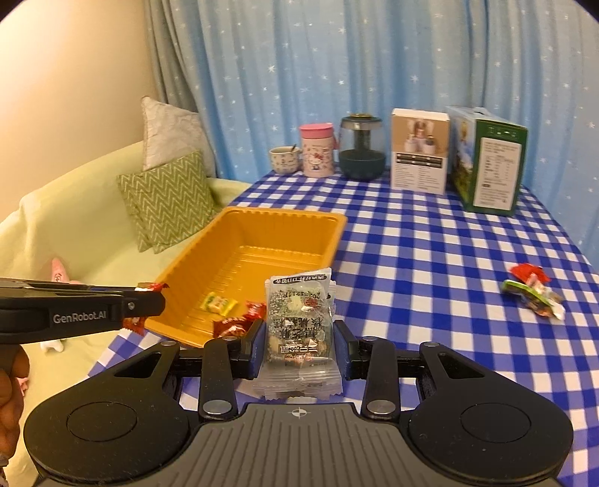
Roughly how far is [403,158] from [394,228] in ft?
0.693

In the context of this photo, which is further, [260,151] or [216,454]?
[260,151]

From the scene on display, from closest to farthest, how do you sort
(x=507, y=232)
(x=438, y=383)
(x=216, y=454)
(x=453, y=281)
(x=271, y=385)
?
(x=216, y=454), (x=438, y=383), (x=271, y=385), (x=453, y=281), (x=507, y=232)

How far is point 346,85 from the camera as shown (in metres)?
0.808

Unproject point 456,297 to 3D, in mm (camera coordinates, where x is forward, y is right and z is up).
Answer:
(339, 217, -52)

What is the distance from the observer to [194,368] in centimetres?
8.4

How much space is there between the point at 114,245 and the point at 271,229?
1.062 m

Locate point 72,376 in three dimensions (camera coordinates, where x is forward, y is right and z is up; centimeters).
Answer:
(63.6, -74.8, -38.7)

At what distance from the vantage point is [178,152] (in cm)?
115.8

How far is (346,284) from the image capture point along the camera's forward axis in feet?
1.276

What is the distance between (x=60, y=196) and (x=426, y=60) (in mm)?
1487

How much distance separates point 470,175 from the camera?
18.55 inches

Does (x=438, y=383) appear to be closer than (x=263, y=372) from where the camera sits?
Yes

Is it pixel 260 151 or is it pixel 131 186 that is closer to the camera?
pixel 131 186

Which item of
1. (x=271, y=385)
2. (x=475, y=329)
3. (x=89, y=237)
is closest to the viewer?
(x=271, y=385)

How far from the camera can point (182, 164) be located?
1.134m

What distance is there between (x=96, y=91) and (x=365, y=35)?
129.4 centimetres

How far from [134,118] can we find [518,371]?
5.805ft

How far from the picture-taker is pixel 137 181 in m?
1.027

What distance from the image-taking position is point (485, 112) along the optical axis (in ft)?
1.495

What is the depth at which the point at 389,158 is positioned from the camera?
2.366 feet

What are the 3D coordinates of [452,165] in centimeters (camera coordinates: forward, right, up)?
(59.2, 38.1, 23.1)

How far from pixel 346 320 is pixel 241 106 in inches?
45.60
